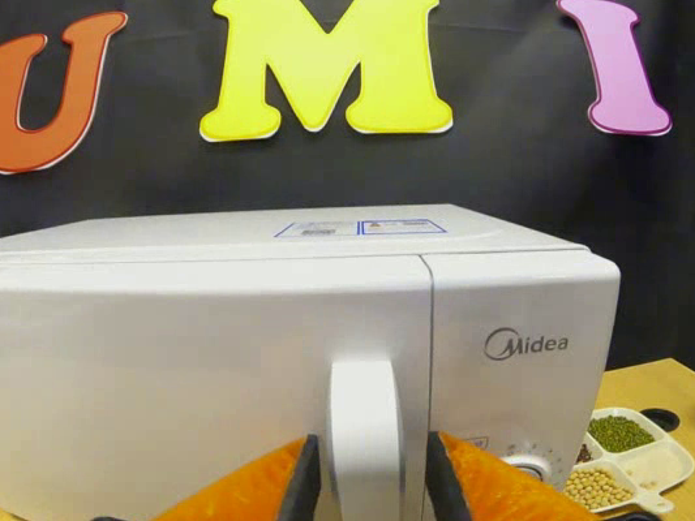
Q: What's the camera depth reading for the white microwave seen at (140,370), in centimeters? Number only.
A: 13.0
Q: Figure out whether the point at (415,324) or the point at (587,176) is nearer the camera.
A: point at (415,324)
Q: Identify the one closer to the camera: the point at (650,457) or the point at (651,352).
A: point at (650,457)
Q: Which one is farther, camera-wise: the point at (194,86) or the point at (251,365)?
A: point at (194,86)
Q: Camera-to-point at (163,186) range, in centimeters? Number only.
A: 50.9
